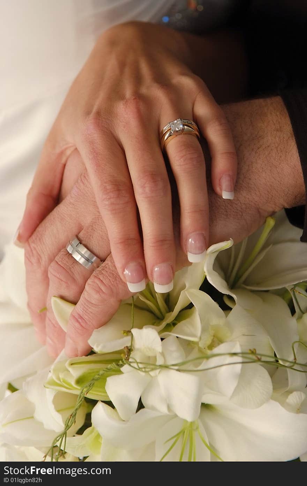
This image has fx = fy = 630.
Please report the distance between the lens and the brushed silver ring. Answer in metres. Just the number. Answer: 0.350
I need to know if pixel 221,224 is closer than 0.2 meters to the camera. True or false? Answer: False.
Determine whether pixel 129,136 is located at a distance greater than 0.7 meters from the camera. True or false? Answer: False.
Is pixel 264,200 less than 0.1 meters from the camera? True or false? Answer: False.
Say the depth of pixel 260,110. Answer in metres. Just the number. Answer: 0.357
